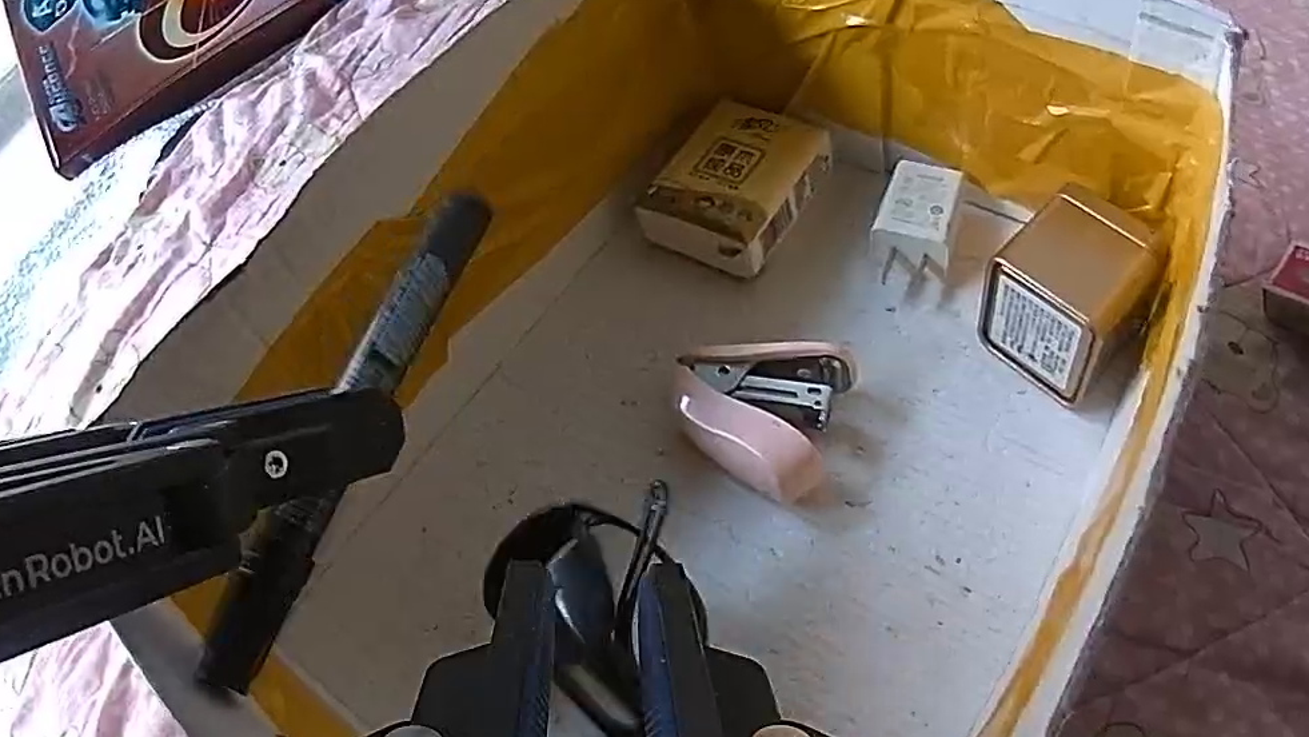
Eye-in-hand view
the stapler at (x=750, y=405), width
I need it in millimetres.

I'd put it at 47 mm.

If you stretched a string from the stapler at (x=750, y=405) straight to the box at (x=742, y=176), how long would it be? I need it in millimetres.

About 106 mm apart.

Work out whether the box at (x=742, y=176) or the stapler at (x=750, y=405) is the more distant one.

The box, by depth.

